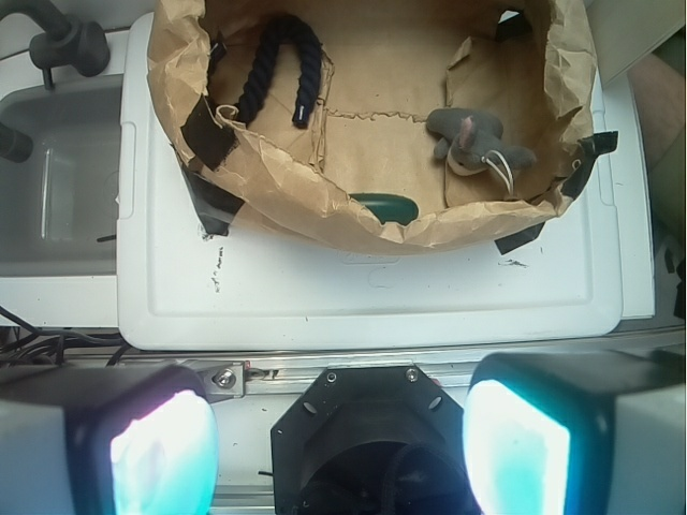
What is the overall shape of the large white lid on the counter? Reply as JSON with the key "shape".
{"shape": "rectangle with rounded corners"}
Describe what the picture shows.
A robot gripper with two glowing fingers is in front of an open brown paper bag on a white lid, with a dark rope, a gray stuffed animal and a green object in the bag, and a gray sink to the left.
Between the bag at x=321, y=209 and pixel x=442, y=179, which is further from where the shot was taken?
pixel x=442, y=179
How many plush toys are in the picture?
One plush toy
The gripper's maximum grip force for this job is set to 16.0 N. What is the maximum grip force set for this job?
The maximum grip force is 16.0 N.
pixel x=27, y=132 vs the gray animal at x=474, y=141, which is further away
pixel x=27, y=132
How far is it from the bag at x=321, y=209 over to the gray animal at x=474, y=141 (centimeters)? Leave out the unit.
14.1
